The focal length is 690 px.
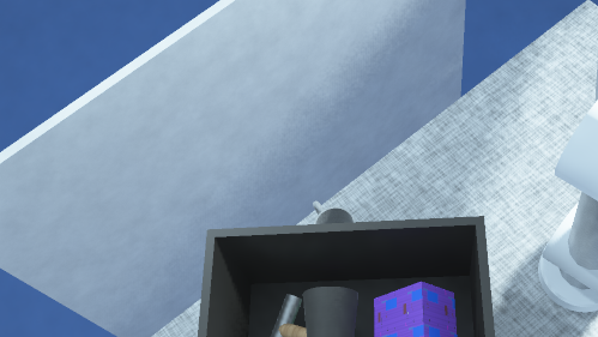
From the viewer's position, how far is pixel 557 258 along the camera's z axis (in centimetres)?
99.5

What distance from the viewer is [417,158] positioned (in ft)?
4.109

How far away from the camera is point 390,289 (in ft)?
3.750

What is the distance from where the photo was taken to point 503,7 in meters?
2.467

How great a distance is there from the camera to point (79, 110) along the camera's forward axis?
1227 mm

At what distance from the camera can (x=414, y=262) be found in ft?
3.535

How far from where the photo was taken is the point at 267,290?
1.183 meters
